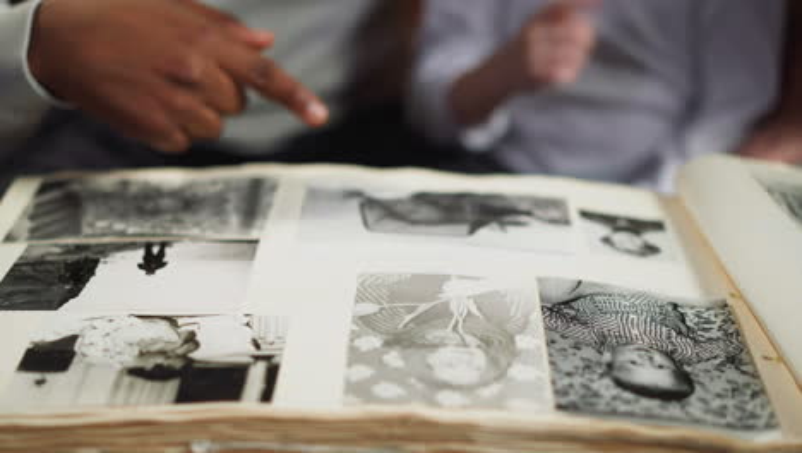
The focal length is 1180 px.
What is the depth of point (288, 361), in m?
0.430
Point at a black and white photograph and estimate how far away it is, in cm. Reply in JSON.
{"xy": [437, 218], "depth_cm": 51.5}
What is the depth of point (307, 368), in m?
0.427
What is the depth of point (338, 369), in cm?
42.7
